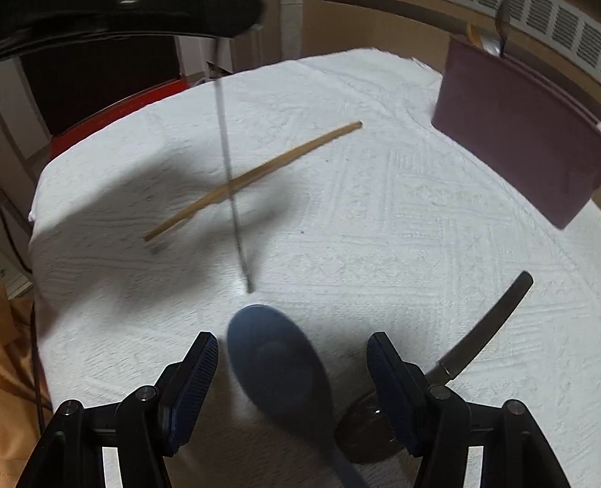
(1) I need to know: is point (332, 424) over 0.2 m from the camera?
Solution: no
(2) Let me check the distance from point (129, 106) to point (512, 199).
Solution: roughly 204.1 cm
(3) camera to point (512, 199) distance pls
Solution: roughly 20.1 cm
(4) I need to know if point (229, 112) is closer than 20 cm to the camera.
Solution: no
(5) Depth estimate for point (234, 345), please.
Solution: roughly 13.0 cm
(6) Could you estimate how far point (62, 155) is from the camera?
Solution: roughly 24.4 cm
